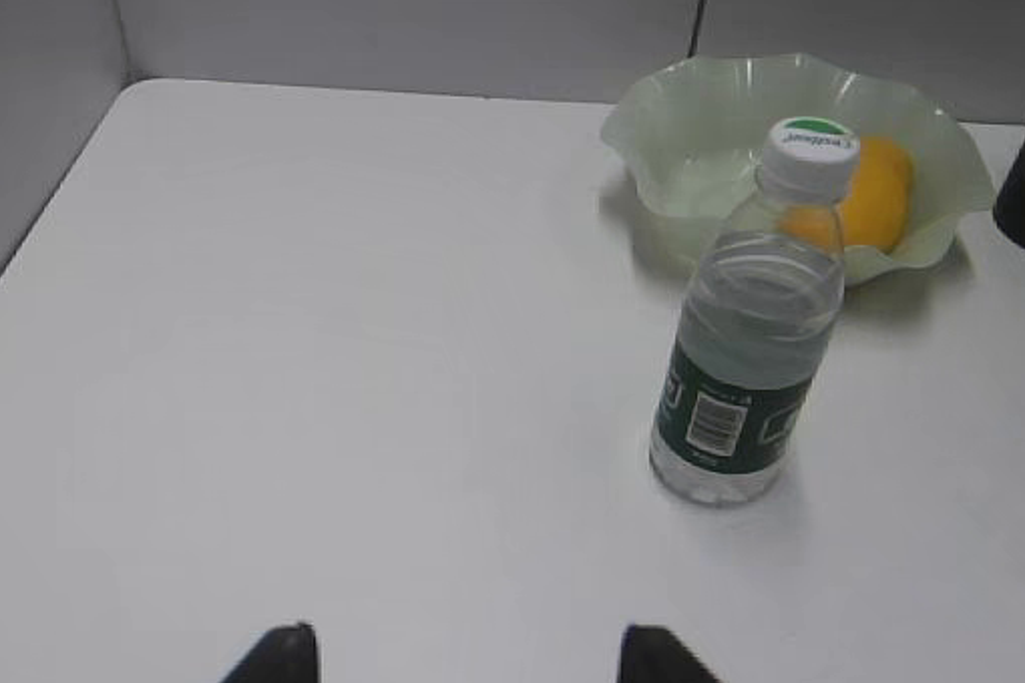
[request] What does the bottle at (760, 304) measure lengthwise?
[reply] 17 centimetres
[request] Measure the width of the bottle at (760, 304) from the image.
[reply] 6 centimetres
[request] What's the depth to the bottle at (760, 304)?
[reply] 37 centimetres
